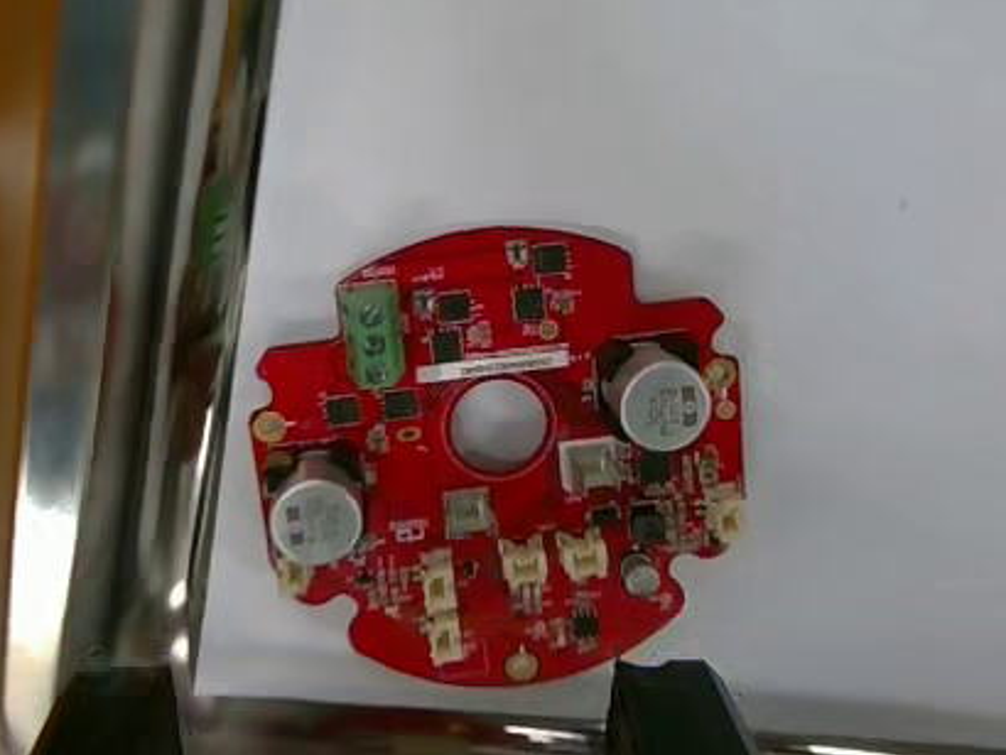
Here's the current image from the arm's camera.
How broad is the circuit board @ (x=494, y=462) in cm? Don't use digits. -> Nine centimetres.
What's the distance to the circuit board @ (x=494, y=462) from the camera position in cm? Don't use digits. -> Nineteen centimetres.
